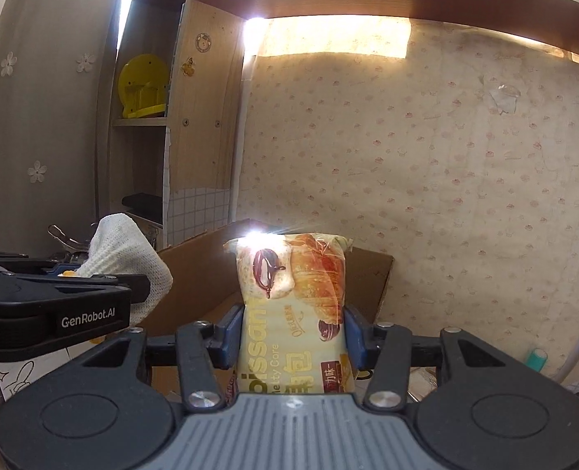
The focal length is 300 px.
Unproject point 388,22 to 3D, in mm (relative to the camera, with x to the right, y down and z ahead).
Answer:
(127, -279, 317)

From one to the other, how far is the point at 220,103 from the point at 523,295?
0.515m

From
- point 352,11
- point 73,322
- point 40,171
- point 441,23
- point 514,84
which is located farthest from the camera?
point 40,171

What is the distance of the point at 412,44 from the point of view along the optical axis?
1.017ft

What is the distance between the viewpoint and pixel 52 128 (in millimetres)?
358

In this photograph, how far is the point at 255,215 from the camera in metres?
0.508

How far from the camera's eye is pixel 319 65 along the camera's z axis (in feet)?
1.282

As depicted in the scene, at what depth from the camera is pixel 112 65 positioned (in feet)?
1.456

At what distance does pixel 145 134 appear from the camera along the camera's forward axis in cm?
55.6

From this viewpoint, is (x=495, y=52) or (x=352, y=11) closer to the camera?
(x=495, y=52)

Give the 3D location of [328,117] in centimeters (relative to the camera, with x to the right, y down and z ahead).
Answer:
(5.4, -16.2, 40.2)

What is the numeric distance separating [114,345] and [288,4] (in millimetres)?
436

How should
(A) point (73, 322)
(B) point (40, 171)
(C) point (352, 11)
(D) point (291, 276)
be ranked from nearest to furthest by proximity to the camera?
1. (A) point (73, 322)
2. (D) point (291, 276)
3. (C) point (352, 11)
4. (B) point (40, 171)

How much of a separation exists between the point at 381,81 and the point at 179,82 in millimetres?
272

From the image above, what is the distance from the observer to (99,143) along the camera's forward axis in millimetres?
484

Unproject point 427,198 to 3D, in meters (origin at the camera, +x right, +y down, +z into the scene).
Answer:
(0.171, -0.046, 0.353)

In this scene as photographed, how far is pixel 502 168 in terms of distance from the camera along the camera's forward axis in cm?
29.1

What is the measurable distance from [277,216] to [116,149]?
344mm

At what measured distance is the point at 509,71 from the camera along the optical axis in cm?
25.2

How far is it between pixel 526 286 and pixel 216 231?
1.365 feet

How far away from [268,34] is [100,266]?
43.7 cm

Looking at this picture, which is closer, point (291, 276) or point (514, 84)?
point (291, 276)

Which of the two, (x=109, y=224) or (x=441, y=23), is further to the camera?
(x=441, y=23)
